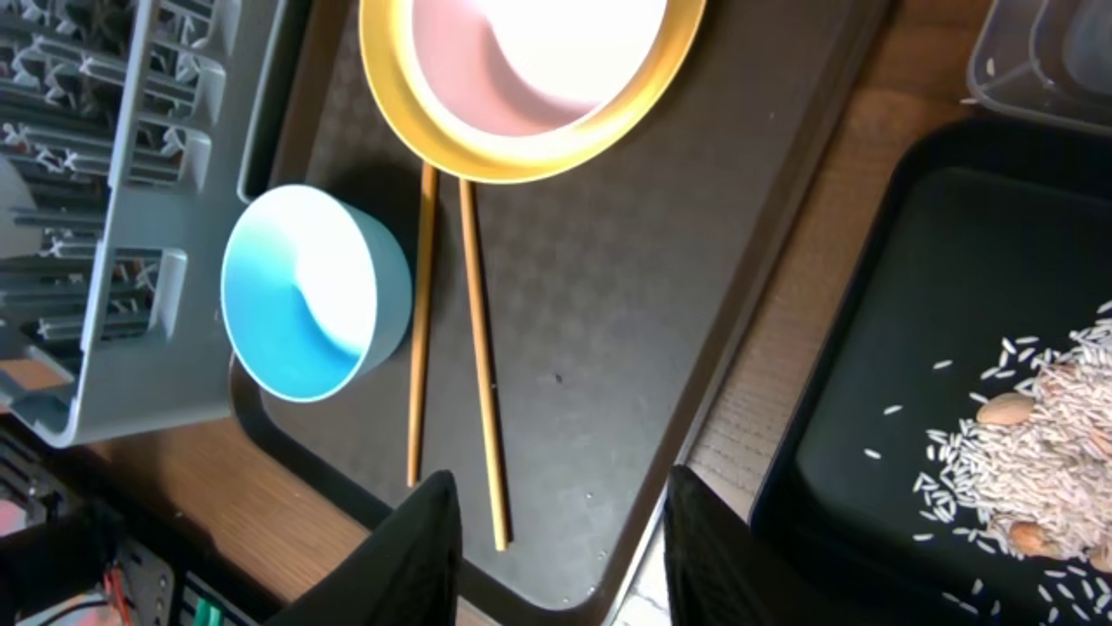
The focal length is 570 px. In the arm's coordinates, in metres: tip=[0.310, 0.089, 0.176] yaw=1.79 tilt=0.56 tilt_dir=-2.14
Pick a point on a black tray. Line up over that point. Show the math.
Black tray: pixel (986, 258)
Spot straight below the gripper: (712, 371)
Error right in the picture ≈ 0.104 m
Error up in the picture ≈ 0.051 m
Picture right, in the arm's axes = (cos(yaw), sin(yaw)) = (cos(1.79), sin(1.79)) = (-0.217, 0.976)
Picture up, in the arm's axes = (-sin(yaw), cos(yaw)) = (-0.976, -0.217)
Move = error right * picture right + error up * picture up = 0.104 * (-0.217, 0.976) + 0.051 * (-0.976, -0.217) = (-0.072, 0.090) m
Target = tip + move = (0.310, 0.089) + (-0.072, 0.090) = (0.238, 0.179) m
Length of the move = sqrt((-0.072)^2 + 0.090^2) = 0.115 m
Lined up to begin with (within 0.02 m)? 0.115 >= 0.02, so no
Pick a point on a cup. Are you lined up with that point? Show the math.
Cup: pixel (315, 272)
Spot straight below the gripper: (712, 371)
Error right in the picture ≈ -0.246 m
Error up in the picture ≈ 0.048 m
Picture right, in the arm's axes = (cos(yaw), sin(yaw)) = (cos(1.79), sin(1.79)) = (-0.217, 0.976)
Picture up, in the arm's axes = (-sin(yaw), cos(yaw)) = (-0.976, -0.217)
Move = error right * picture right + error up * picture up = -0.246 * (-0.217, 0.976) + 0.048 * (-0.976, -0.217) = (0.007, -0.251) m
Target = tip + move = (0.310, 0.089) + (0.007, -0.251) = (0.317, -0.162) m
Length of the move = sqrt(0.007^2 + (-0.251)^2) = 0.251 m
Lined up (within 0.02 m)? 0.251 >= 0.02, so no
